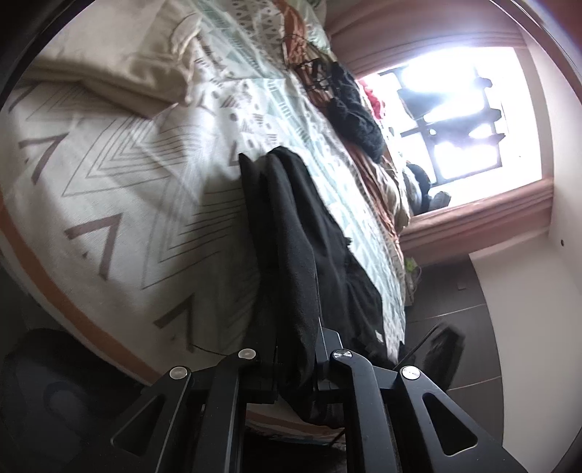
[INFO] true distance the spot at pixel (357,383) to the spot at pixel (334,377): 14mm
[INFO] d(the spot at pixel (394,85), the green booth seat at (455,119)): not in the image
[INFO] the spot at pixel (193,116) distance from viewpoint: 186mm
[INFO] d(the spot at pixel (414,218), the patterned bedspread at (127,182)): 2059mm
